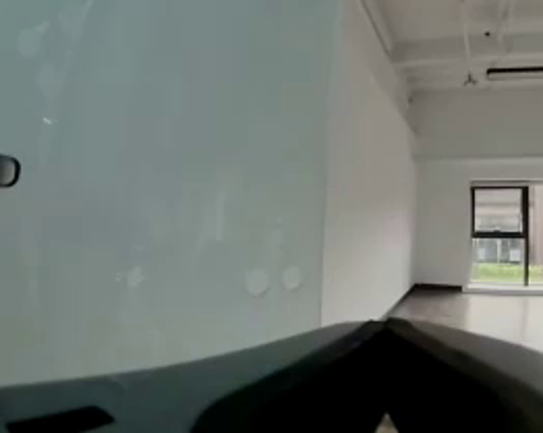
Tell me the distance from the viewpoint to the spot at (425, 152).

The spot at (425, 152) sits about 434.5 centimeters away.

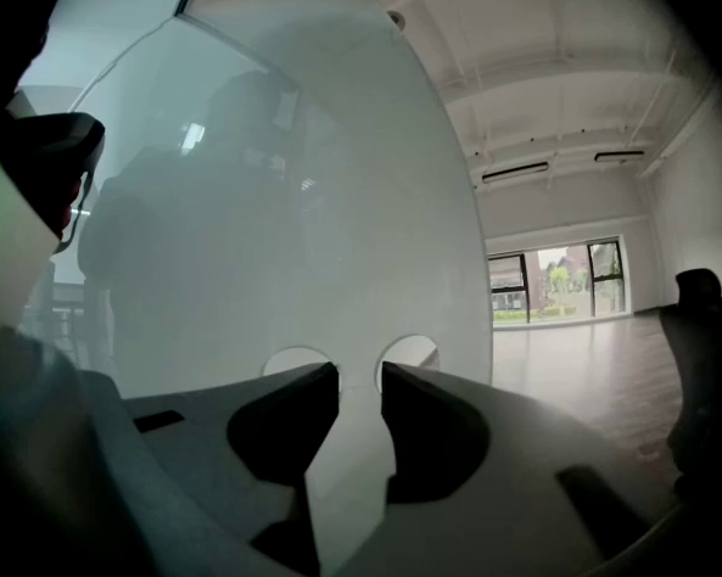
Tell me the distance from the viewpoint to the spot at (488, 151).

The spot at (488, 151) sits about 257.0 centimeters away.

